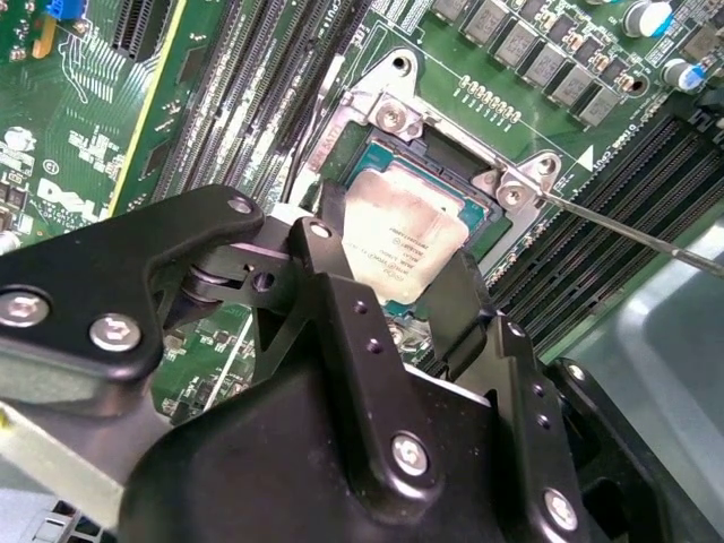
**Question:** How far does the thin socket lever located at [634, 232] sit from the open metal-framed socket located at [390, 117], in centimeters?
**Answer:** approx. 9.0 cm

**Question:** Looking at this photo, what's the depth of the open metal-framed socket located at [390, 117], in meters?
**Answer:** approx. 0.134 m

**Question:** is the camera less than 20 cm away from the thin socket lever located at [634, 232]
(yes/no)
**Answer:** yes

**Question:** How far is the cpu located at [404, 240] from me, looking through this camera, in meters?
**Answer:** approx. 0.151 m

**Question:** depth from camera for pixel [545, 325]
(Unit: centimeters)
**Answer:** approx. 17.6 cm

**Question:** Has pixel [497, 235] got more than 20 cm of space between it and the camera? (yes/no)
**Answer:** no

